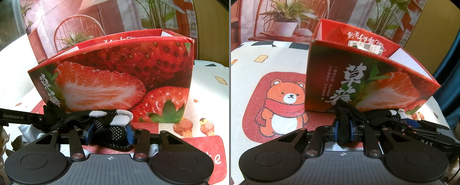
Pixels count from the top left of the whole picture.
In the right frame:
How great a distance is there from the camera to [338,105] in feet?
0.527

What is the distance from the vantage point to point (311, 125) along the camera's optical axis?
6.78 inches

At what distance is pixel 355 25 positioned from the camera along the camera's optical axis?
47.5cm

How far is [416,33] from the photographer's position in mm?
478

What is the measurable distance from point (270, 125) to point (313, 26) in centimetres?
51.7

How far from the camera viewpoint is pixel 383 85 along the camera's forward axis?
0.161 m

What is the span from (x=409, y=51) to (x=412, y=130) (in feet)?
2.134

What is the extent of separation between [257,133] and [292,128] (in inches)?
2.52

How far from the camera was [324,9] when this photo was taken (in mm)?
389

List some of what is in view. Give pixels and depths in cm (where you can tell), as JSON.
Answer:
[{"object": "open red strawberry box", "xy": [368, 79], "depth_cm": 14.9}, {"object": "teal curtain", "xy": [448, 88]}]

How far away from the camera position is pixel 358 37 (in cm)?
30.3

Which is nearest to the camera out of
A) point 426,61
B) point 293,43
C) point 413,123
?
point 413,123

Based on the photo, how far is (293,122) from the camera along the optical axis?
0.537 ft

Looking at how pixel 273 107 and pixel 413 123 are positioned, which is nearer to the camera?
pixel 273 107

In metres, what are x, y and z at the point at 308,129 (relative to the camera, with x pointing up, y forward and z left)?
(-0.056, 0.165, 0.059)

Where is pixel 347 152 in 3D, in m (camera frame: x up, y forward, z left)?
(-0.036, 0.061, -0.002)

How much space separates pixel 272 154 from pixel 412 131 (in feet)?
0.605

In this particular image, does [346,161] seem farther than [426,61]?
No
